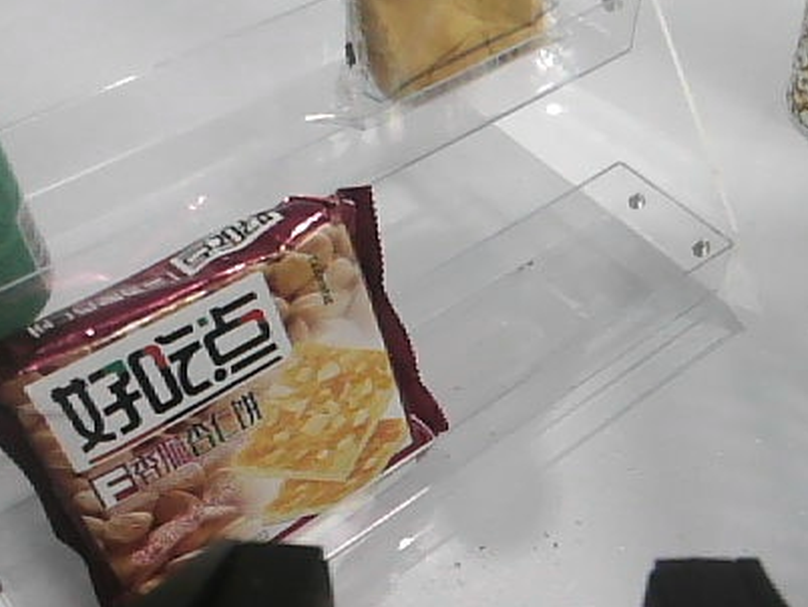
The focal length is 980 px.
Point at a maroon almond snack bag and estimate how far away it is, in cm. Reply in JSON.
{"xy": [220, 394], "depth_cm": 33.1}
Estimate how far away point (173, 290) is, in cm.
31.5
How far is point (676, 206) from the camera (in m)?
0.530
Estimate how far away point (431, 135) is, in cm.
40.4
